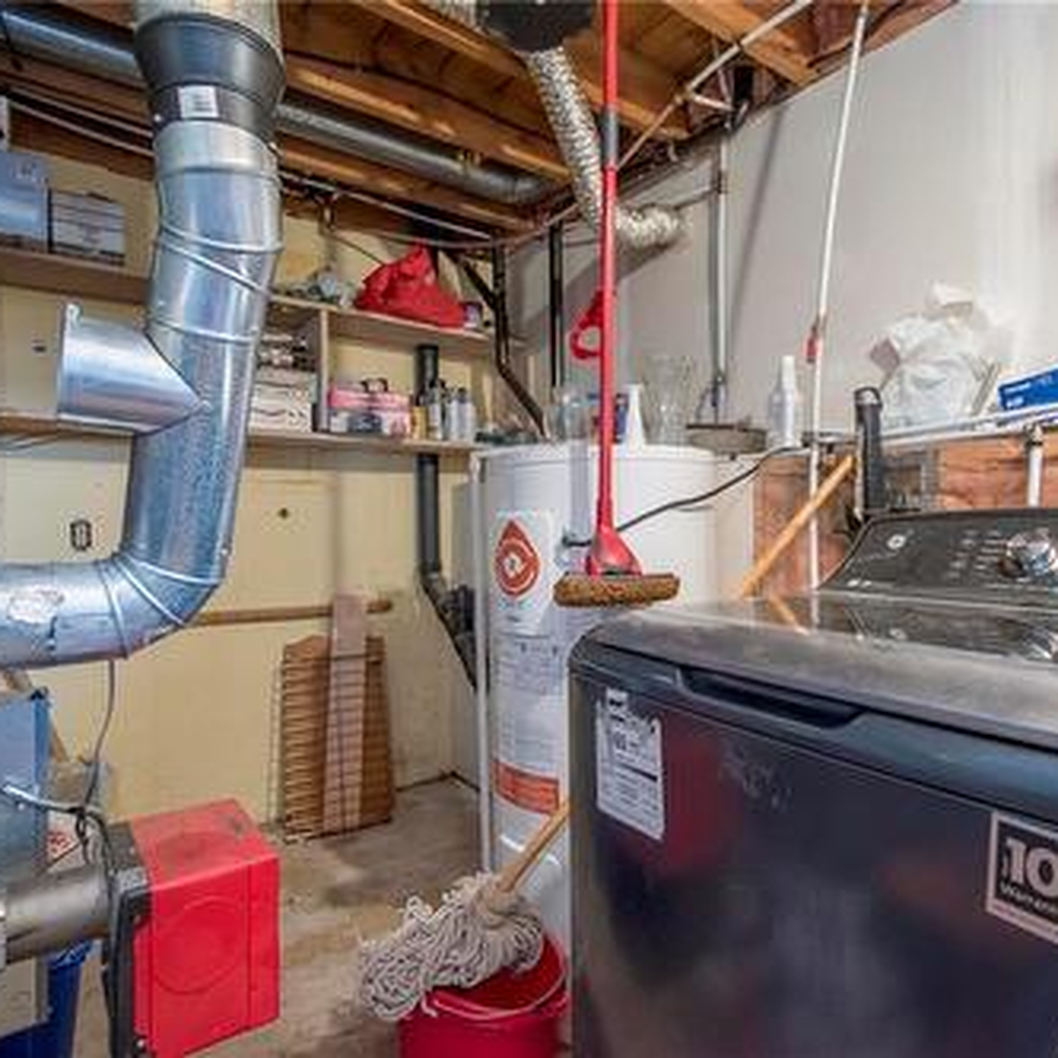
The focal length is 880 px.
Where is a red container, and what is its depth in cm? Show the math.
Location: (494, 1015)
Opposite edges: (401, 1046), (563, 992)
Span in the image = sqrt((563 - 401)**2 + (1046 - 992)**2) = 171 px
Real span ~ 26.0 cm
Distance = focal length * real span / span in the image = 880 * 26.0 / 171 = 133.8 cm
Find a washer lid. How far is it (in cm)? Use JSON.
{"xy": [954, 662], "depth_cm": 75.2}
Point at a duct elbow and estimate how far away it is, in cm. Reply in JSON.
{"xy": [77, 611], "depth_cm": 101.0}
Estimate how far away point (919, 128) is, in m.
1.722
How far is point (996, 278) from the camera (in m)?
1.600
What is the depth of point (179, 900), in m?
1.173
